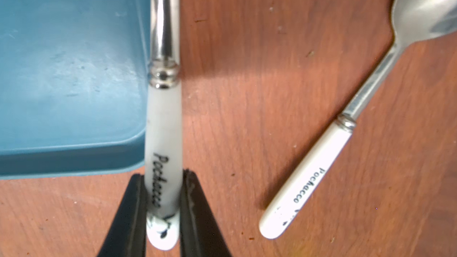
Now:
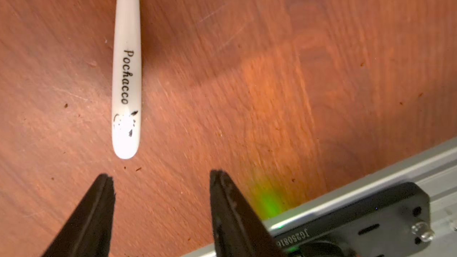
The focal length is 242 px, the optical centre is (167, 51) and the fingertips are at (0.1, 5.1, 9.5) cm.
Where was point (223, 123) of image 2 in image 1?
[338, 234]
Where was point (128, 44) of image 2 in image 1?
[323, 164]
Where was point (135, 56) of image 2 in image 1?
[322, 173]
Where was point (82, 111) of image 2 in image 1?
[241, 183]
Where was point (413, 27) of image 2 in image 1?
out of view
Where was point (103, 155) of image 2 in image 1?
[232, 218]
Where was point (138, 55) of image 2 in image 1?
[324, 173]
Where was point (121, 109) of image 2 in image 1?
[286, 204]
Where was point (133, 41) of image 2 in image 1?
[328, 163]
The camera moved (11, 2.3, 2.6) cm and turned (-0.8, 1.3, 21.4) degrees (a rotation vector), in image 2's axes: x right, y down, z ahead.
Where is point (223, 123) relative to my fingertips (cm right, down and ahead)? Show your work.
Match in image 1: (338, 234)
Lens distortion: small
Without the rotation = (338, 234) rotated by (0.8, -1.3, -21.4) degrees = (381, 154)
Disparity in x = 381 - 223 = 158 px
Pixels from centre = 381 - 167 = 214 px
Depth = (focal length * move right - pixels from centre * move ahead) / disparity = (242 * 11 - 214 * 2.6) / 158 = (2662 - 556.4) / 158 = 2105.6 / 158 = 13.3 cm
Right of the camera ~ 3.1 cm
Down from the camera ~ 3.7 cm
From the fingertips = (right, down, depth) - fingertips = (3.1, 3.7, 13.3) - (0.1, 5.1, 9.5) = (3.0, -1.4, 3.8) cm
Between the fingers? no
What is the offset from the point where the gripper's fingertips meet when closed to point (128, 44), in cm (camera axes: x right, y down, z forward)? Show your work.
Match in image 1: (323, 164)
Lens distortion: small
Without the rotation = (323, 164) rotated by (0.8, -1.3, -21.4) degrees = (344, 96)
Disparity in x = 344 - 128 = 216 px
Pixels from centre = 344 - 167 = 177 px
Depth = (focal length * move right - pixels from centre * move ahead) / disparity = (242 * 11 - 177 * 2.6) / 216 = (2662 - 460.2) / 216 = 2201.8 / 216 = 10.2 cm
Right of the camera = (x - centre x) * depth / focal length = (128 - 167) * 10.2 / 242 = -1.6 cm
Down from the camera = (y - centre y) * depth / focal length = (44 - 51) * 10.2 / 242 = -0.3 cm
From the fingertips = (right, down, depth) - fingertips = (-1.6, -0.3, 10.2) - (0.1, 5.1, 9.5) = (-1.7, -5.4, 0.7) cm
Between the fingers? no
